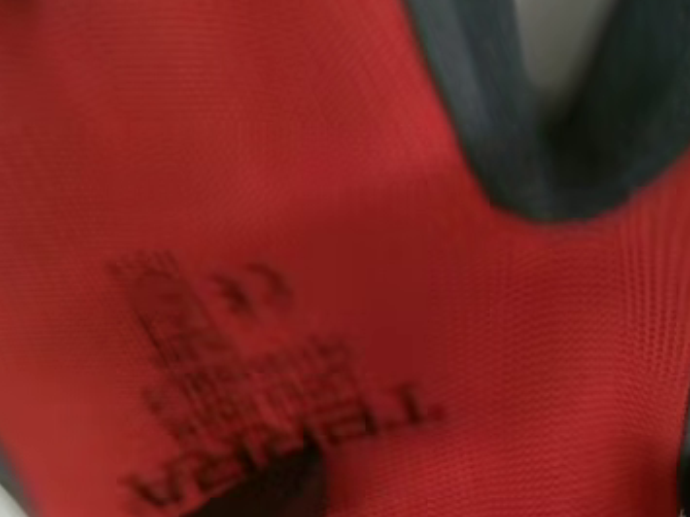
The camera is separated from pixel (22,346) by 107 mm.
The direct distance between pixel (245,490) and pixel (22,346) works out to 40 mm.
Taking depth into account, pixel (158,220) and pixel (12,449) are 41 mm apart.
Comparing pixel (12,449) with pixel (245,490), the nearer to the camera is pixel (245,490).
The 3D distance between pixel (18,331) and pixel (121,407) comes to 17 mm.
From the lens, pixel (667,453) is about 96 mm away.
